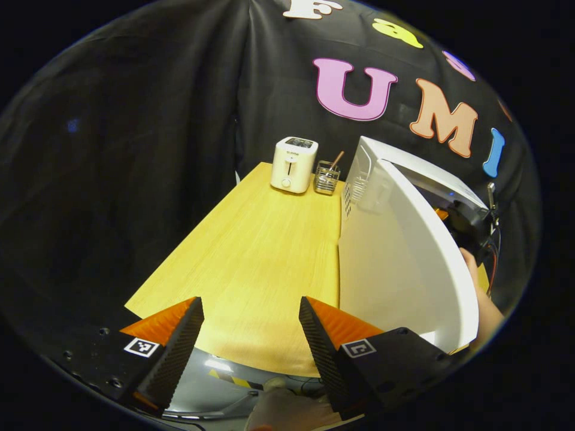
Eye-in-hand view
In this picture, how far from the camera is the toaster @ (293, 164)? Tell me briefly.
I'd say 55.3 cm.

What's the straight distance from the toaster @ (293, 164) over to the spot at pixel (168, 231)? Tell me briefly.
It's about 47.1 cm.

Need the closer of the swung-out microwave door @ (403, 263) and the bench @ (253, 263) to the camera. Tell me briefly.
The swung-out microwave door sits closer.

I want to know how far the spot at pixel (376, 191) is from the spot at pixel (159, 194). Tell me briefly.
Best guess: 53.9 cm.

which one is more distant the spot at pixel (168, 231) or the spot at pixel (214, 327)
Tell me briefly.
The more distant is the spot at pixel (168, 231).

